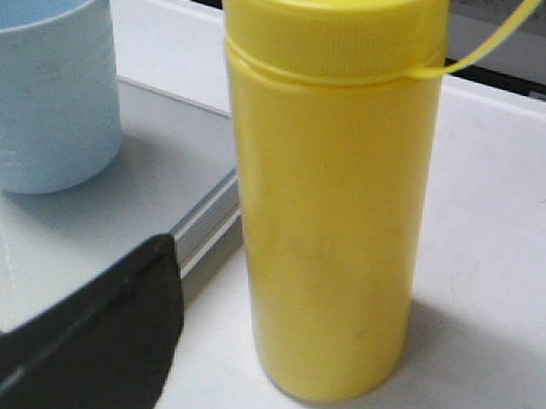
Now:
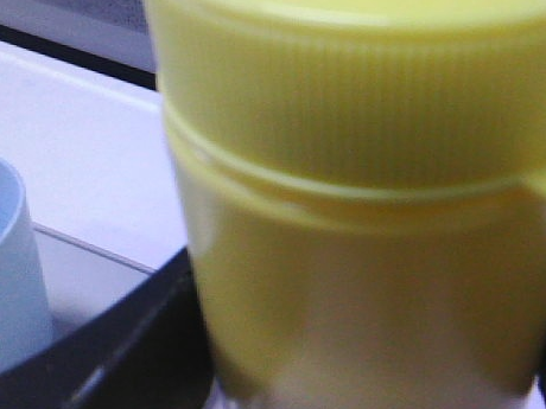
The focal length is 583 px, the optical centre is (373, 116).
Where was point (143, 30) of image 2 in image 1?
out of view
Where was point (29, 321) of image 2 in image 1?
[103, 104]
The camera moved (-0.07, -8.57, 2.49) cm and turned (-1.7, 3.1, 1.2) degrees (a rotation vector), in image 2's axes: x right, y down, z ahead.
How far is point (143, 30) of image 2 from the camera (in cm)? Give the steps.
Same point in image 1: out of view, so can't triangulate
Depth ≈ 44.5 cm
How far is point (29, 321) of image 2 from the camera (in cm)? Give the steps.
Same point in image 1: (103, 104)
Lens distortion: small
With the camera's turn undone = (103, 104) rotated by (1.7, -3.1, -1.2) degrees = (63, 92)
Parallax in y = 92 - 321 = -229 px
Pixels from centre = 92 - 116 = -24 px
Depth = (focal length * move down - pixels from centre * move ahead) / parallax = (583 * (-8.57) - (-24) * 2.49) / (-229) = (-4996.31 - (-59.76)) / (-229) = -4936.55 / (-229) = 21.6 cm
